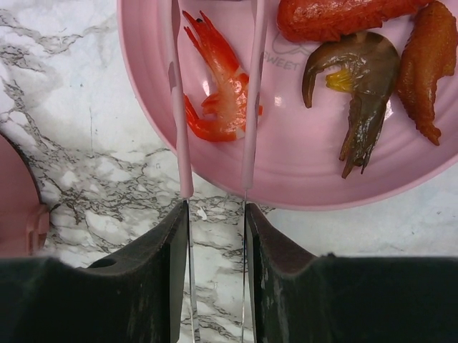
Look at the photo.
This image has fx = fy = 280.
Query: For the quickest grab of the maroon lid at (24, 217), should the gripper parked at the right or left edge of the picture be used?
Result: left
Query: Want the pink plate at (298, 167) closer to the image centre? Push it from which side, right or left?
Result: right
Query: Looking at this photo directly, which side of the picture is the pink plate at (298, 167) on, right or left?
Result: right
